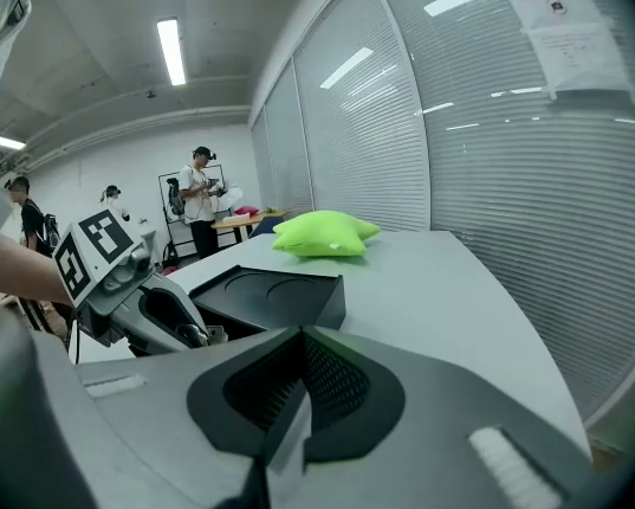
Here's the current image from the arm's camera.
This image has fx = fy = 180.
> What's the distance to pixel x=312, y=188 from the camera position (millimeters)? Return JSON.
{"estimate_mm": 1547}
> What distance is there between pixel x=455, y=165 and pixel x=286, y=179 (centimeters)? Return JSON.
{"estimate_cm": 175.8}
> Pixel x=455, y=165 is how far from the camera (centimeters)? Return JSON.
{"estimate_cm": 56.7}
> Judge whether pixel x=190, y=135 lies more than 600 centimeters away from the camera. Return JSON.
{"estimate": false}
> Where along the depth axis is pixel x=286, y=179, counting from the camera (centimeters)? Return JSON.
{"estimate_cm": 197.1}
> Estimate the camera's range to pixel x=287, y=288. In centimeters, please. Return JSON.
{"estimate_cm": 29.2}
